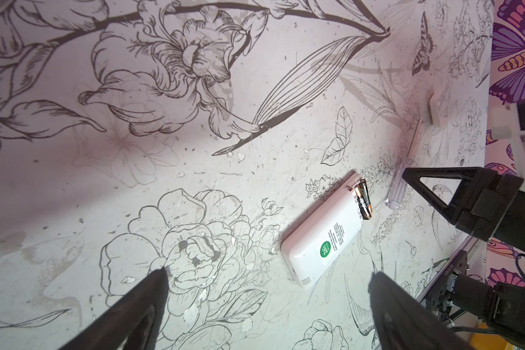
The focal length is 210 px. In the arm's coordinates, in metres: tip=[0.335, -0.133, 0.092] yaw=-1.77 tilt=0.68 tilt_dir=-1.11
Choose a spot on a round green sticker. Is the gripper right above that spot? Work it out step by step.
Round green sticker: pixel (326, 246)
Spot straight below the gripper: (206, 227)
Offset right in the picture ≈ 0.117 m
Offset up in the picture ≈ -0.038 m
Picture right, in the arm's axes = (cos(yaw), sin(yaw)) = (cos(-1.77), sin(-1.77)) = (-0.198, -0.980)
Picture up, in the arm's axes = (-sin(yaw), cos(yaw)) = (0.980, -0.198)
Move = offset right * picture right + offset up * picture up = 0.117 * (-0.198, -0.980) + (-0.038) * (0.980, -0.198) = (-0.060, -0.107) m
Goal = tip + move = (0.335, -0.133) + (-0.060, -0.107) = (0.275, -0.240) m
Distance to move = sqrt((-0.060)^2 + (-0.107)^2) = 0.123 m
Lined up (within 0.02 m)? 0.123 >= 0.02, so no
